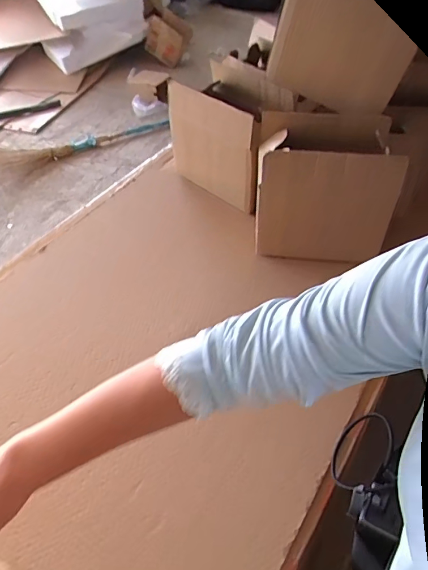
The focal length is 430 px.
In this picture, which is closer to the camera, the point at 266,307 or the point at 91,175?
the point at 266,307

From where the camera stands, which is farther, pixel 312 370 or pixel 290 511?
pixel 290 511

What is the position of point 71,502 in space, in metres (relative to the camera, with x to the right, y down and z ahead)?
(-0.183, 0.278, 0.551)

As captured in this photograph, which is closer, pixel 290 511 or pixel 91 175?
pixel 290 511

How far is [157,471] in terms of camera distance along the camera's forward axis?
576 mm

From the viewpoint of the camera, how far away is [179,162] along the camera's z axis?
3.321 ft

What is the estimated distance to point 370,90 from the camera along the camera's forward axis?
780 millimetres

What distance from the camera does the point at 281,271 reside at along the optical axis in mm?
862

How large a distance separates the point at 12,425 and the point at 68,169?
2158 mm

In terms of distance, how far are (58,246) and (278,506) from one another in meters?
0.633

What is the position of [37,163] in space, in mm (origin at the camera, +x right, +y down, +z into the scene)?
(-1025, -704, 2499)

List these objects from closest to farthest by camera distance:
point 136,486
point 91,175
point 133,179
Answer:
point 136,486
point 133,179
point 91,175

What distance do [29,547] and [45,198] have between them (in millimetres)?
2070

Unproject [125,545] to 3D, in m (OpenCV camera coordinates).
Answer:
(-0.106, 0.315, 0.522)

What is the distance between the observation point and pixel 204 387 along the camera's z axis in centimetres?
35.6

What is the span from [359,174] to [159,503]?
0.568 metres

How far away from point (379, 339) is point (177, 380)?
0.161 m

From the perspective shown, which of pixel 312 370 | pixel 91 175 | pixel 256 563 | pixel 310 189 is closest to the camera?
pixel 312 370

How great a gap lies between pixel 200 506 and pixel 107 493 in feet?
0.401

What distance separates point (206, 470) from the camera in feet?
1.898

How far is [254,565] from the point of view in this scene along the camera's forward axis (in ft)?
1.656

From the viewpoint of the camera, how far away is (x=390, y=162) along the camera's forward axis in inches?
26.64

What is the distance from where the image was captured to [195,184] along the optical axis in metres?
1.016
